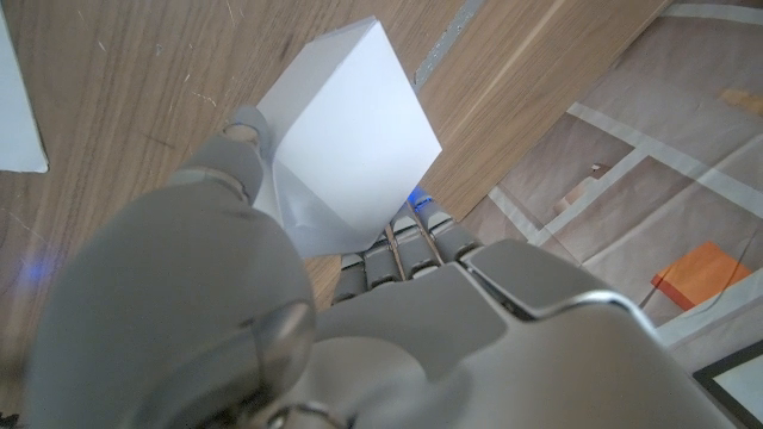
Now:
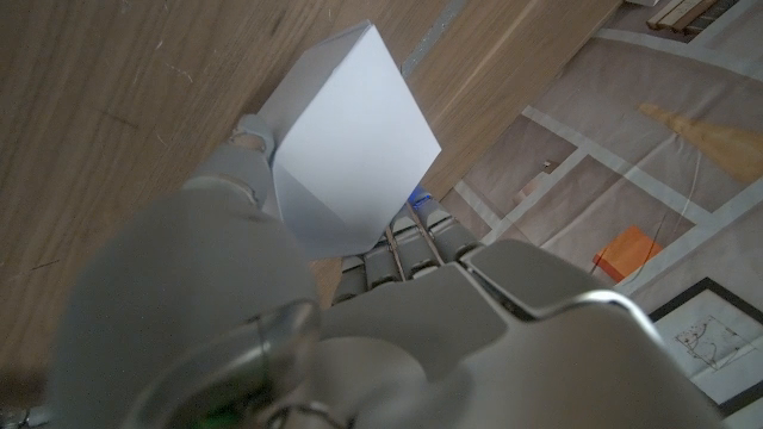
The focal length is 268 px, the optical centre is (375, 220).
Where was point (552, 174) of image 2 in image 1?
[602, 179]
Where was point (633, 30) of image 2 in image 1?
[715, 2]
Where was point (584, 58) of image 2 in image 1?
[648, 42]
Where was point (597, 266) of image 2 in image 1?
[658, 289]
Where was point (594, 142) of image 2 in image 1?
[657, 140]
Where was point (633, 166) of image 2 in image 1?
[710, 168]
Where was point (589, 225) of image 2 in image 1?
[648, 240]
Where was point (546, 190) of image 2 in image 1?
[594, 197]
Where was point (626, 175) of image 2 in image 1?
[700, 180]
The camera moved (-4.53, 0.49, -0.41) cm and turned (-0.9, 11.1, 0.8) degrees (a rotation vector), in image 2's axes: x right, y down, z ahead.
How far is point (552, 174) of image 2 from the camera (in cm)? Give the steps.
Same point in image 1: (602, 179)
Lens distortion: small
Without the rotation = (602, 179) rotated by (0.9, -11.1, -0.8) degrees = (524, 178)
Parallax in x = 524 - 552 = -28 px
Pixels from centre = 524 - 375 = 149 px
Depth = (focal length * move right - pixels from centre * move ahead) / parallax = (268 * (-4.53) - 149 * (-0.41)) / (-28) = (-1214.04 - (-61.09)) / (-28) = -1152.95 / (-28) = 41.2 cm
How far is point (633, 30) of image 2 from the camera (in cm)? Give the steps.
Same point in image 1: (715, 2)
Lens distortion: small, but non-square pixels can throw off triangulation
Depth by eye ~ 40.3 cm
